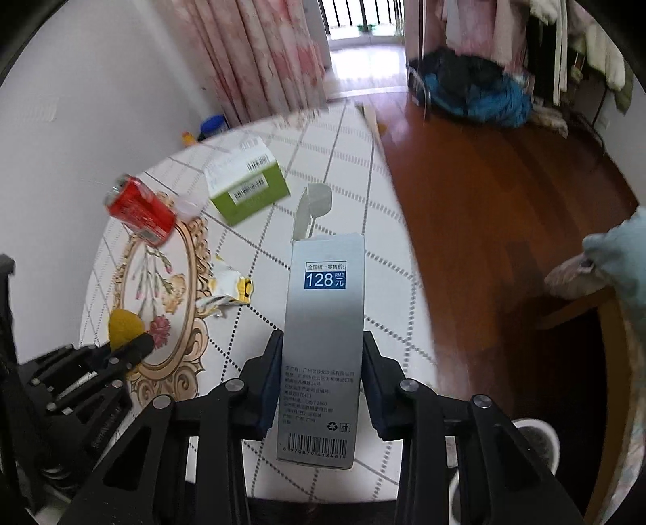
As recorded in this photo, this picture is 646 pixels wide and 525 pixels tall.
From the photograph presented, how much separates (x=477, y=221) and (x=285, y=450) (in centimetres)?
86.5

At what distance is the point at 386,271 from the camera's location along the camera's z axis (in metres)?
0.238

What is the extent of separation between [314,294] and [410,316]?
0.146m

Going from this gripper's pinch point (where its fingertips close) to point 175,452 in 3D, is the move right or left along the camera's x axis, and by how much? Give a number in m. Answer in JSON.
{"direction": "left", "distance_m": 0.045}

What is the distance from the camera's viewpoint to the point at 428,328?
21.0cm

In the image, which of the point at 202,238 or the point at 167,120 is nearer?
the point at 202,238

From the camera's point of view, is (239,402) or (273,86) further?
(273,86)

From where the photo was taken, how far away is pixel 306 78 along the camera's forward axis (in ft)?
3.032

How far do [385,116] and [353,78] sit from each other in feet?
1.898

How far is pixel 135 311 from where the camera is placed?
276 mm

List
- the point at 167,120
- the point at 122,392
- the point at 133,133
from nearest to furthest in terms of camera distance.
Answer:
the point at 122,392
the point at 133,133
the point at 167,120

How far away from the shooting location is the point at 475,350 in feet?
1.848

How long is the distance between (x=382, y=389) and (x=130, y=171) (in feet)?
3.217

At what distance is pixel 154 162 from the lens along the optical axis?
2.528 feet

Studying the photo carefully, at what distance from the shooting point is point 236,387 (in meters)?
0.073

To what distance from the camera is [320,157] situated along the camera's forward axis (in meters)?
0.320

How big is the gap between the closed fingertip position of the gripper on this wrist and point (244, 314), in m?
0.142

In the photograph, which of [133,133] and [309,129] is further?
[133,133]

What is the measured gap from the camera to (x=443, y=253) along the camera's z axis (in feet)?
2.280

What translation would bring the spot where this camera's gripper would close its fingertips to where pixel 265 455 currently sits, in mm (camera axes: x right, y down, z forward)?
(-53, 134, 54)

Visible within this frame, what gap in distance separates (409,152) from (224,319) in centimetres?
96.0

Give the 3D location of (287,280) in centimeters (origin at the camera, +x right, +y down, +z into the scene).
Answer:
(-3.4, 0.7, 25.3)

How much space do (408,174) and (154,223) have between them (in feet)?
2.763

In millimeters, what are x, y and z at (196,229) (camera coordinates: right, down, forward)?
(-171, -60, 310)

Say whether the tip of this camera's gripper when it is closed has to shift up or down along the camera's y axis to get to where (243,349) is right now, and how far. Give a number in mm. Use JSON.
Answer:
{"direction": "down", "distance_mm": 39}

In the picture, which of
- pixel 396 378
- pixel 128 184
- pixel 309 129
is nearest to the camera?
pixel 396 378

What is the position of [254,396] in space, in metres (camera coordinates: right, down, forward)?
(-0.022, 0.041, 0.073)
